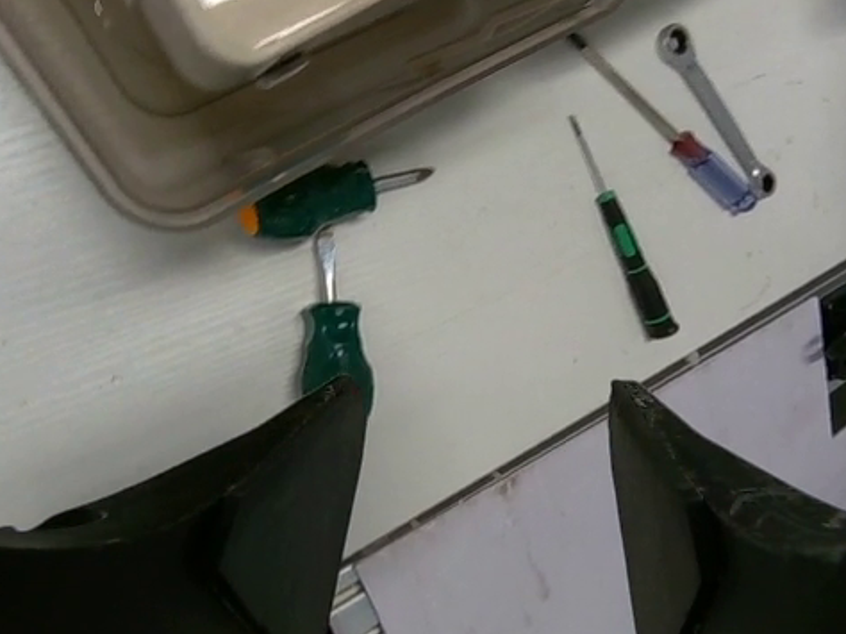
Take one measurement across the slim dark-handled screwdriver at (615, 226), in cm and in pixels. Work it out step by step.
Real size ≈ 12.6 cm
Edge pixels: (580, 149), (665, 336)
Size in the image = √((665 − 580)² + (336 − 149)²) = 205 px
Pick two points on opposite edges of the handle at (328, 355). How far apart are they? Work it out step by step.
Real size ≈ 2.7 cm
Edge pixels: (303, 354), (364, 357)
Size in the image = √((364 − 303)² + (357 − 354)²) = 61 px
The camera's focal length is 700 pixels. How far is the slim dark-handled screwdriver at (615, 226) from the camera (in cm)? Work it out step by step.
Distance = focal length × real size ÷ size in the image = 700 × 12.6 ÷ 205 = 43.0 cm
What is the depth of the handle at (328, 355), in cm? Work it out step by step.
Distance = focal length × real size ÷ size in the image = 700 × 2.7 ÷ 61 = 31.0 cm
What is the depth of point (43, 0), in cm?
26.9
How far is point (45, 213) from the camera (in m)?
0.278
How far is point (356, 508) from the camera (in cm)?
36.2
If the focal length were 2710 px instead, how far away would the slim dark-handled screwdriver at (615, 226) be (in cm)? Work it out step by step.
Distance = focal length × real size ÷ size in the image = 2710 × 12.6 ÷ 205 = 166.6 cm
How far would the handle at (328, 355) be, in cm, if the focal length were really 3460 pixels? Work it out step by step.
Distance = focal length × real size ÷ size in the image = 3460 × 2.7 ÷ 61 = 153.1 cm
